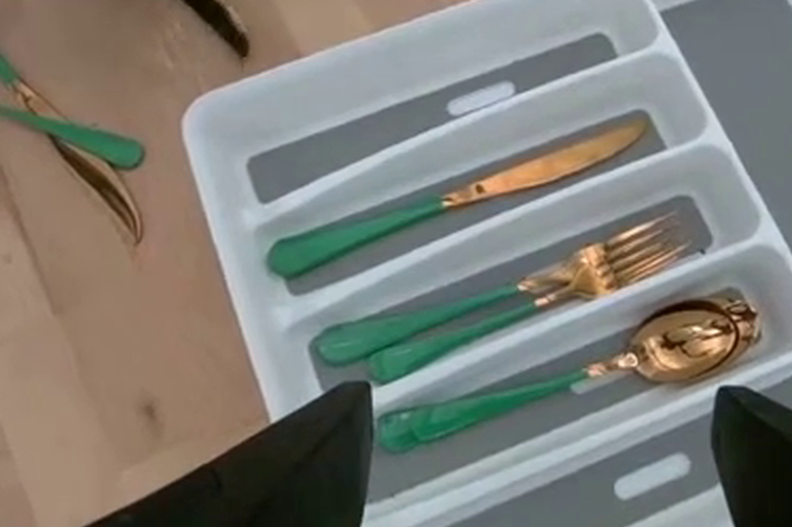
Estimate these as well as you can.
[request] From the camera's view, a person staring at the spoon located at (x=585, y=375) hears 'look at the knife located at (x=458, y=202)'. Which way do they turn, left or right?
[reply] Left
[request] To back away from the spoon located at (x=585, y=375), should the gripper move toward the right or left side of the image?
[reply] Left
